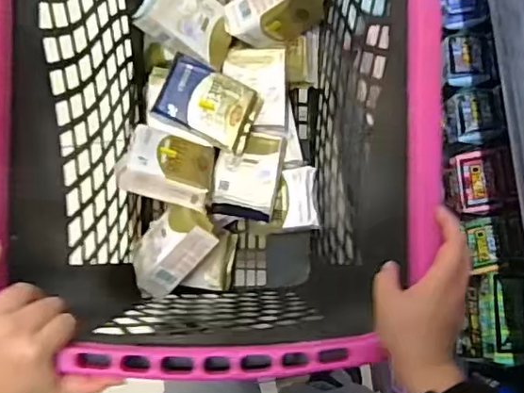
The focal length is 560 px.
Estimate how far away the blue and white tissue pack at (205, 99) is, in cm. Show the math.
Opposite edges: (161, 88), (253, 125)
True size ~ 13.5 cm
Apparent size = sqrt((253 - 161)**2 + (125 - 88)**2) = 99 px
Distance = focal length * true size / apparent size = 560 * 13.5 / 99 = 76.4 cm
